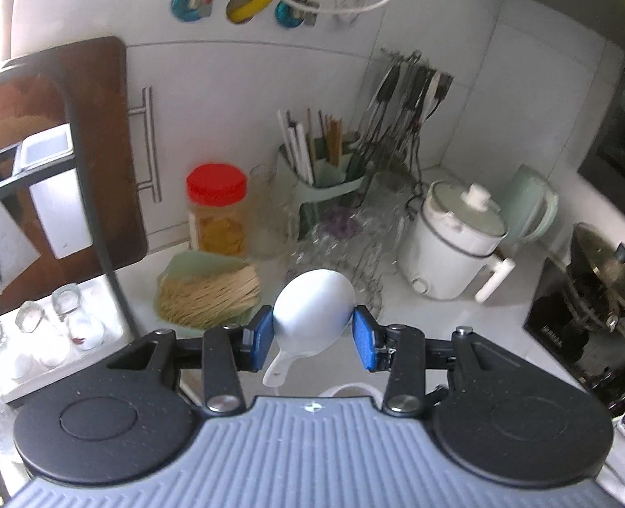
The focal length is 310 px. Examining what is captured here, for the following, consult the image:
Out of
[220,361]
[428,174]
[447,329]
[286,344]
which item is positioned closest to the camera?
[220,361]

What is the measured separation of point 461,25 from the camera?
2.052 feet

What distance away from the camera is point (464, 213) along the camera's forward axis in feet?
1.587

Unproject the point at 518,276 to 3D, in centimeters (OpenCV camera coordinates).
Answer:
(57.4, 6.8, 72.0)

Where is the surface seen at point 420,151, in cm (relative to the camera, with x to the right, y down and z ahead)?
(36.2, -33.9, 94.3)

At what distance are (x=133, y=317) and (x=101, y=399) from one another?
0.424 meters

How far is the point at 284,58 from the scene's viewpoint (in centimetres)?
41.7

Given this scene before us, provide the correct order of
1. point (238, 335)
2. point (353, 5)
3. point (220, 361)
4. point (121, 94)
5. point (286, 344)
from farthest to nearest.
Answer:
1. point (353, 5)
2. point (121, 94)
3. point (286, 344)
4. point (238, 335)
5. point (220, 361)

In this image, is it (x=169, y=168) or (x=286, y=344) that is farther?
(x=169, y=168)

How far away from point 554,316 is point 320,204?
2.233ft

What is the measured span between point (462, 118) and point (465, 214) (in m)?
0.739

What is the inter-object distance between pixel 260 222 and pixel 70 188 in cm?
35.9

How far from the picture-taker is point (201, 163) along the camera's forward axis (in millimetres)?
453

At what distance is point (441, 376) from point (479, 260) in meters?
0.219

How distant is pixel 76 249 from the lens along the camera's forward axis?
23.3cm

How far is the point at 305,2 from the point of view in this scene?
330 mm

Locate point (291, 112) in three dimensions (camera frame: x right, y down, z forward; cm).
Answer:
(-3.7, -25.0, 50.5)

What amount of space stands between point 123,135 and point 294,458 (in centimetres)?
38.0

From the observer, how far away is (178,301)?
387 millimetres

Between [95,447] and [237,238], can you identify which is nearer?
[95,447]

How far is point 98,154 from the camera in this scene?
28.1 centimetres

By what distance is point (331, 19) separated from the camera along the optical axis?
16.13 inches

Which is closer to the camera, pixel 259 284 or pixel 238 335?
pixel 238 335
